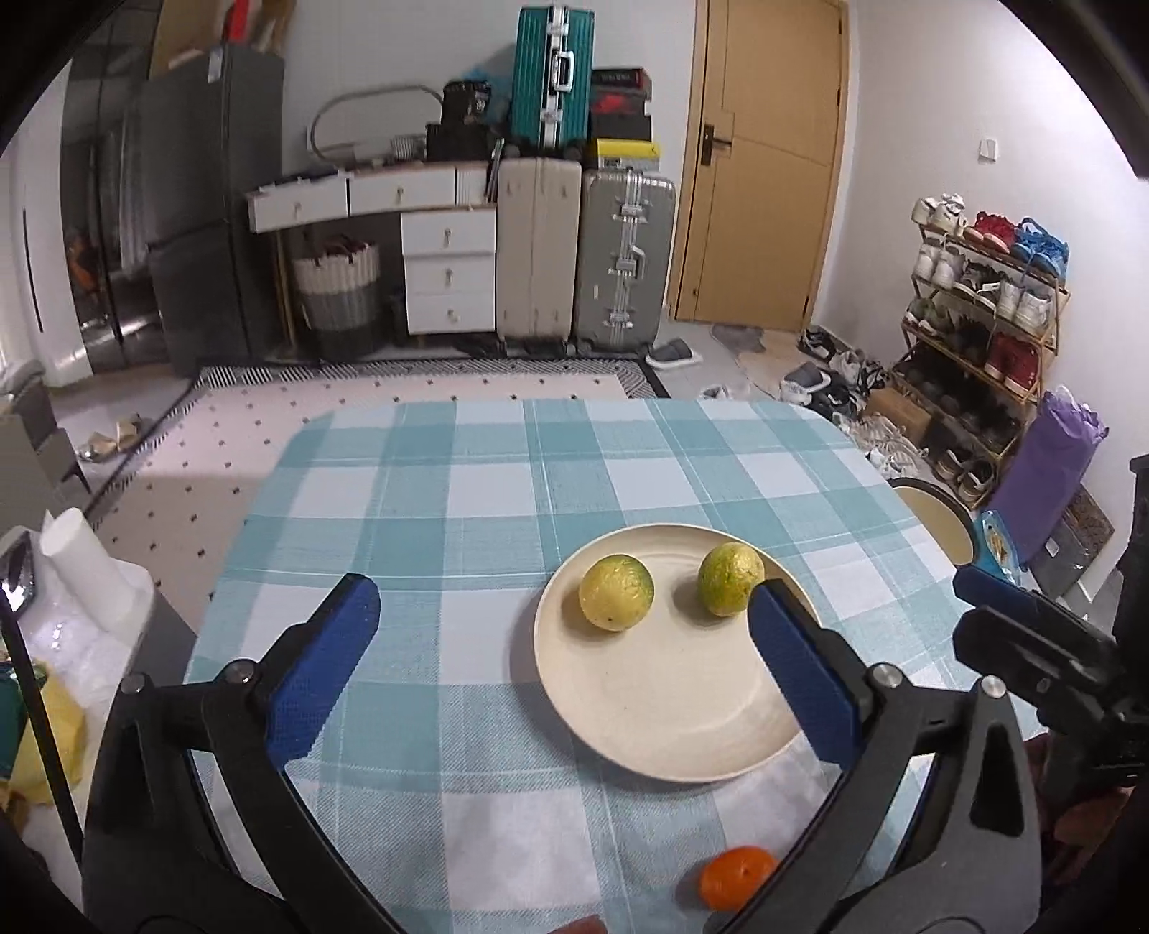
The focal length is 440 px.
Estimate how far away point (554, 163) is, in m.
1.480
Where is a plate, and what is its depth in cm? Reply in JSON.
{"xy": [676, 698], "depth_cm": 27.0}
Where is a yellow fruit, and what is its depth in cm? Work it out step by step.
Location: (616, 591)
Endpoints: (589, 621), (644, 565)
Apparent size = √((644 − 589)² + (621 − 565)²) = 78 px
Physical size ≈ 5.6 cm
Depth = focal length × physical size ÷ apparent size = 440 × 5.6 ÷ 78 = 31.6 cm
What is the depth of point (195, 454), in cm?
122.8
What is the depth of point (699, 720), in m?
0.255
